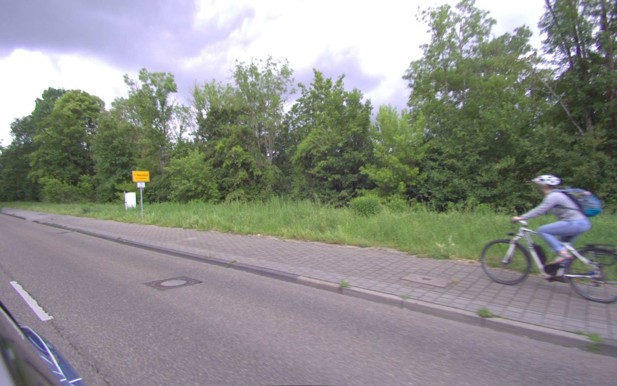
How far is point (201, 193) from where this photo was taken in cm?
3459

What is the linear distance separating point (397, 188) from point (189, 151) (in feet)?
77.6

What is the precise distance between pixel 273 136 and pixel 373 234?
2999cm

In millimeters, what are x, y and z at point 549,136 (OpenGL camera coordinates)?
(14570, 3209, -19019)

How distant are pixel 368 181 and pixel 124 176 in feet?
139

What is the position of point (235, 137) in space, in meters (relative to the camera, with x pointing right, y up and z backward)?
(-7.37, 5.77, -34.82)

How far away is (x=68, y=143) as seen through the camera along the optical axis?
5439cm

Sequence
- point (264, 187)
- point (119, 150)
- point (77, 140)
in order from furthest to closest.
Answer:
point (77, 140), point (119, 150), point (264, 187)

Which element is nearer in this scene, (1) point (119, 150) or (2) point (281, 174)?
(2) point (281, 174)

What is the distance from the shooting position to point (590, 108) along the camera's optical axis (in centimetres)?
1826

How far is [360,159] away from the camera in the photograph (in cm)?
2322

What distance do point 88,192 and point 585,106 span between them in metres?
62.5

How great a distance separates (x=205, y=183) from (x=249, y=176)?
4649 millimetres

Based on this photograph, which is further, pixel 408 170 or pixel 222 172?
pixel 222 172

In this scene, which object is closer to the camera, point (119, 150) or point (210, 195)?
point (210, 195)

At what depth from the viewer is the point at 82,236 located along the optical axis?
1359 cm

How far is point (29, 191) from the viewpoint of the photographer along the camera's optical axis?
245 feet

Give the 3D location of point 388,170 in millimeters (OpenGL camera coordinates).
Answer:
(5733, 1357, -21523)

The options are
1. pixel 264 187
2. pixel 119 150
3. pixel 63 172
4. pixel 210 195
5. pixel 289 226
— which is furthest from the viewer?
pixel 63 172

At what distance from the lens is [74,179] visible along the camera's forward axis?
55.6m

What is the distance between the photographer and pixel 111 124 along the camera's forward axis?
47.4 m

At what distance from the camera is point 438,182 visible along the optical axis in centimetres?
2150

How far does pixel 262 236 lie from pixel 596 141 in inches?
674
